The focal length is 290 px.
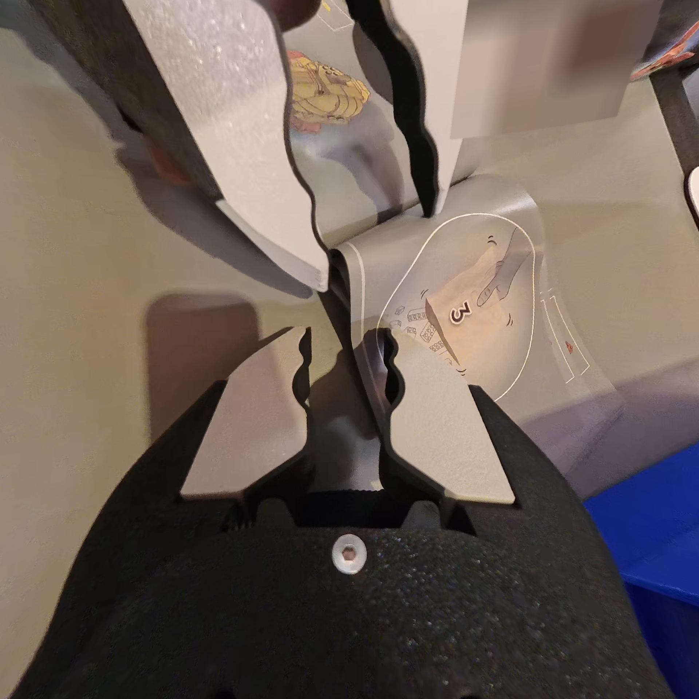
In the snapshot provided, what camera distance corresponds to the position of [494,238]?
0.162m

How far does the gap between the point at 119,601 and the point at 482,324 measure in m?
0.181

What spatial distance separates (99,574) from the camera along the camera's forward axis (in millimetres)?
50

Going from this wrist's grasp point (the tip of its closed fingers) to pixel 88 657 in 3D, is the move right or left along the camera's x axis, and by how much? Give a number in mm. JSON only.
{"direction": "left", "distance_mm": 34}

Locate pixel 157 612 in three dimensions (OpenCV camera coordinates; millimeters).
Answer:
(-28, 38, 43)

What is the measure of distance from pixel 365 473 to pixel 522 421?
0.337ft

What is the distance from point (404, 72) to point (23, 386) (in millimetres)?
178

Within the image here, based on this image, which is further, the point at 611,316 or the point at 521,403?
the point at 611,316

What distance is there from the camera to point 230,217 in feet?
0.284

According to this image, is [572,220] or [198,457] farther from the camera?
[572,220]

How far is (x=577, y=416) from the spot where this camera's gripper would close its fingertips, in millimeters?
163

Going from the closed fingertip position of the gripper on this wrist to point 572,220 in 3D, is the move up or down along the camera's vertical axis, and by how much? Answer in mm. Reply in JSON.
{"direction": "up", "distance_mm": 86}

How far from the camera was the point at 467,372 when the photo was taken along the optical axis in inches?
6.71

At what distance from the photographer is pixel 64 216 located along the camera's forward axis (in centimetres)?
13.0

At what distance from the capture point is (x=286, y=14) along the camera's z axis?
9.8 centimetres

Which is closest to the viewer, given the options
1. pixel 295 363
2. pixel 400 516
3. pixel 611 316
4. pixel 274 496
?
pixel 274 496

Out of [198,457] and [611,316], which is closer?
[198,457]

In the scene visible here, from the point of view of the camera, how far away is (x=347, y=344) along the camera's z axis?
156mm

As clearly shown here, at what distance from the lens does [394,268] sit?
0.450 feet

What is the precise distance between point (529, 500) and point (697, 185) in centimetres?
37.3

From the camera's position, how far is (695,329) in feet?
0.764

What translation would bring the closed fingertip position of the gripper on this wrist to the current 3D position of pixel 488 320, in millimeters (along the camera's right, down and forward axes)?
(84, -9, 32)

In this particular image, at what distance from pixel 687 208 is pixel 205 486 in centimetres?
40.5

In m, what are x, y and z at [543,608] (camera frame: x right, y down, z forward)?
(0.029, 0.039, 0.044)

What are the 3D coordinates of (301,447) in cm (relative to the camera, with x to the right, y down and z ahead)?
(-1.2, 2.4, 7.2)

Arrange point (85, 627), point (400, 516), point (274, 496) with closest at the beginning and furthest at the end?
point (85, 627) < point (274, 496) < point (400, 516)

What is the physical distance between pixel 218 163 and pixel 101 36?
26 mm
